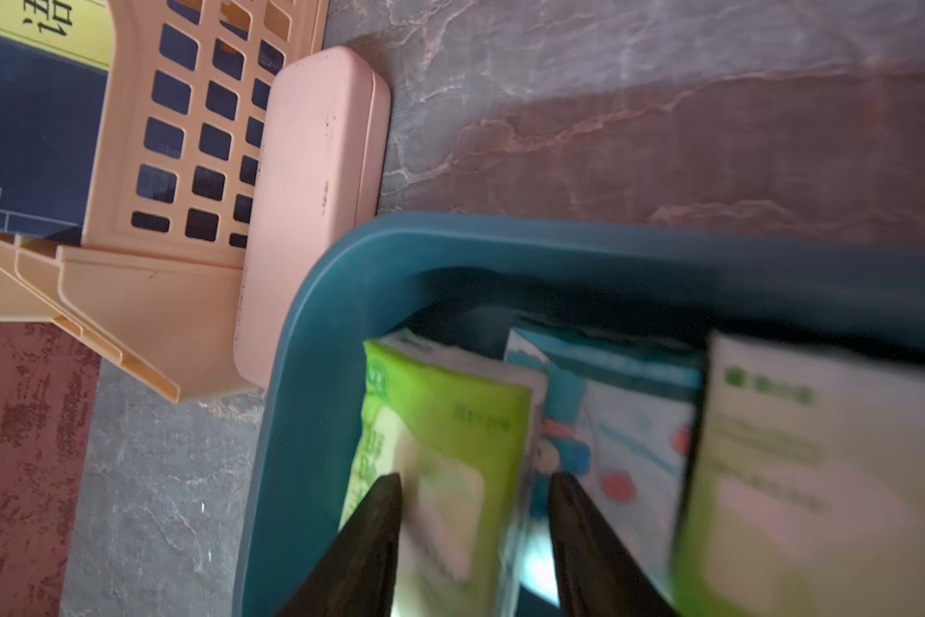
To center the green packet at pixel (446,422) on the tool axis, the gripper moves 0.6cm left and 2.4cm up.
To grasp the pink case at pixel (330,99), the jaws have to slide left.
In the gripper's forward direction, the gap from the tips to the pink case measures 12.8cm.
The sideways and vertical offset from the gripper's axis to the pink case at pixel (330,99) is 6.9cm left and 9.0cm up.
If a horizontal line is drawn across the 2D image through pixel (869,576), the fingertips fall above it.
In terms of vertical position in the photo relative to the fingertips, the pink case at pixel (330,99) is further up.
